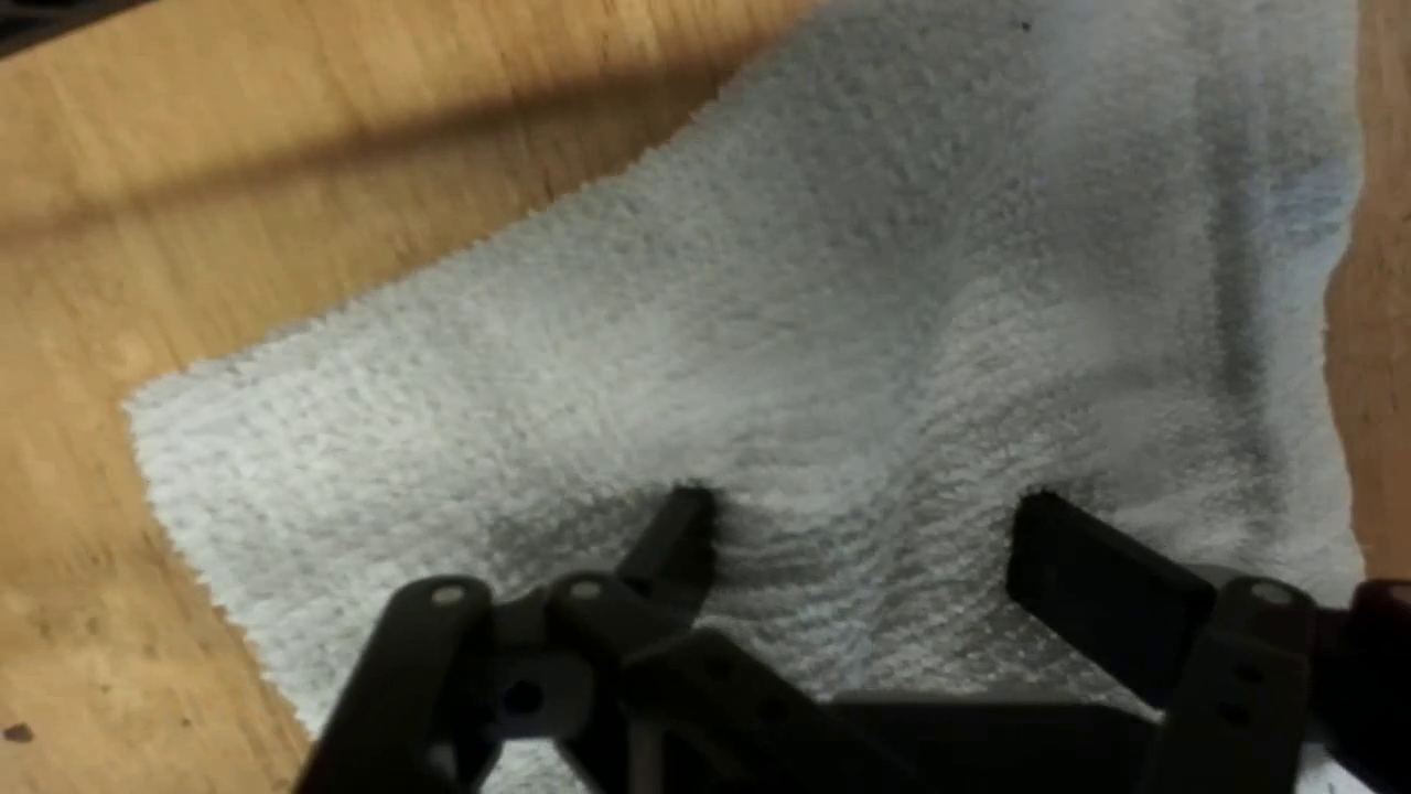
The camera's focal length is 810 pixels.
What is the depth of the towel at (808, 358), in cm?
14.7
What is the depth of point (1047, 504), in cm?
14.6
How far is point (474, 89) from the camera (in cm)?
14.3
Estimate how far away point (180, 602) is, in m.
0.173
